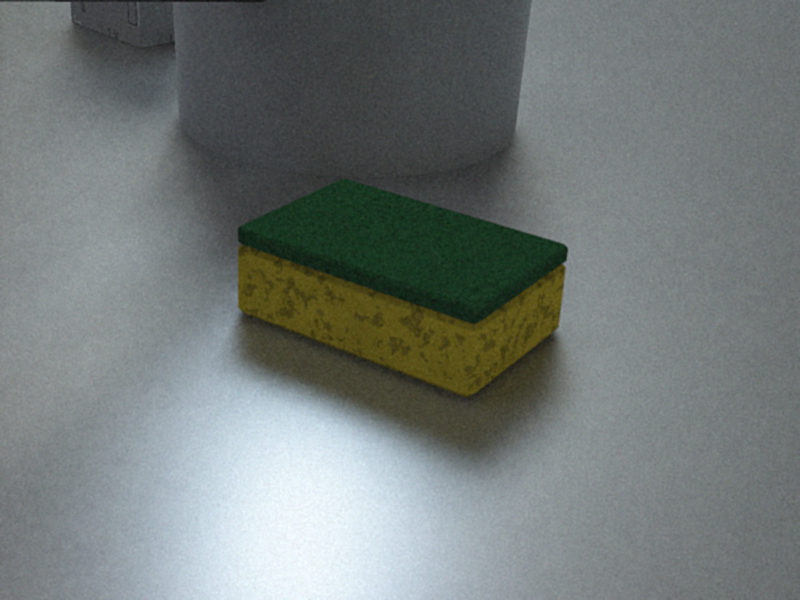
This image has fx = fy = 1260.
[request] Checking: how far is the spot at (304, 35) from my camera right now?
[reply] 20.5 in
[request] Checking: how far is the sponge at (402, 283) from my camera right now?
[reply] 15.1 in
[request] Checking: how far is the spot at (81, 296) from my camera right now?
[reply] 17.1 in
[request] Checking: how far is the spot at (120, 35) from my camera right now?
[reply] 28.3 in
